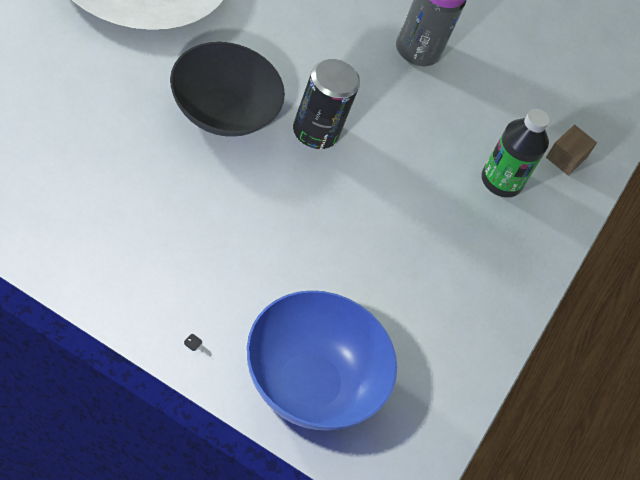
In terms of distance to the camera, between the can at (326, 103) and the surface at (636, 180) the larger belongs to the surface at (636, 180).
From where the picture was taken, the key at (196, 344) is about 1.7 m away.
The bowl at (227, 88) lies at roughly 1.9 m from the camera.
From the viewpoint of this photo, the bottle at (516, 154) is 1.8 m away.
